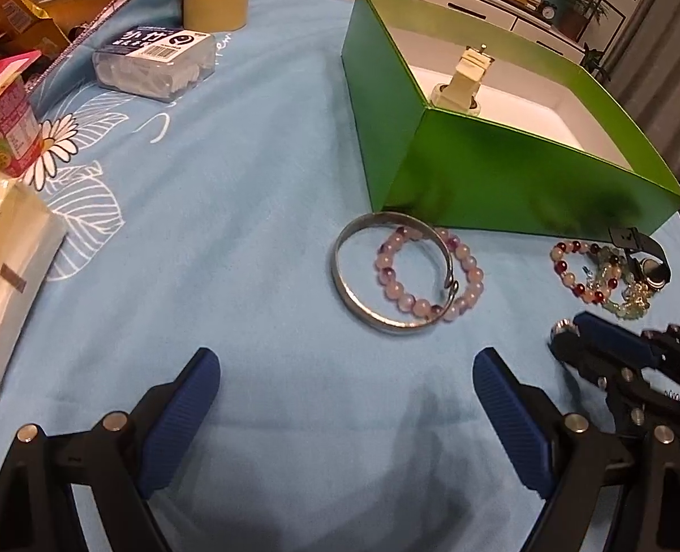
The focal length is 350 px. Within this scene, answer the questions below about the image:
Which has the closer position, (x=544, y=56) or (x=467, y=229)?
(x=467, y=229)

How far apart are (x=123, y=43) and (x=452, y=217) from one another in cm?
26.3

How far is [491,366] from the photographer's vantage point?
10.0 centimetres

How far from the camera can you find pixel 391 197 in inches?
6.40

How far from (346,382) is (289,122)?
159 mm

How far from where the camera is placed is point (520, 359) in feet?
0.509

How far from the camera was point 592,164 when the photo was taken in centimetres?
14.3

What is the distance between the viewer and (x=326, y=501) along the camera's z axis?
4.27 inches

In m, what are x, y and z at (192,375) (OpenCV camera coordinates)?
(-0.045, 0.031, 0.095)

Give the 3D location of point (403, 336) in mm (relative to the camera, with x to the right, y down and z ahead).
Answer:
(28, 27, 149)

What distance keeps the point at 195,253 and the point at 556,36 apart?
2.299m

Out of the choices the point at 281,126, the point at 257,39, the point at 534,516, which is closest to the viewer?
the point at 534,516

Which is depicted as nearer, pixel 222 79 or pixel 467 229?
pixel 467 229

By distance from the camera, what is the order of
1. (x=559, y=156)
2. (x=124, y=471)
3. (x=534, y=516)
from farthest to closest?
(x=559, y=156) → (x=534, y=516) → (x=124, y=471)

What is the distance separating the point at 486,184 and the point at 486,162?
0.053 ft

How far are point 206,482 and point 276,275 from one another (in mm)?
91

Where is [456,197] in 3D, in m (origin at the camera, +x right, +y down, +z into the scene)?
(0.059, -0.039, 0.165)

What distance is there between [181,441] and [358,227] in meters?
0.125

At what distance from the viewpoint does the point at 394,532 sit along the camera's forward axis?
0.106 meters

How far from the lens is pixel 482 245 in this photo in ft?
0.615

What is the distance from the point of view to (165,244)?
145 mm

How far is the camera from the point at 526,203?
0.172 metres

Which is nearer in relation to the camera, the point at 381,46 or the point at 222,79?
the point at 381,46
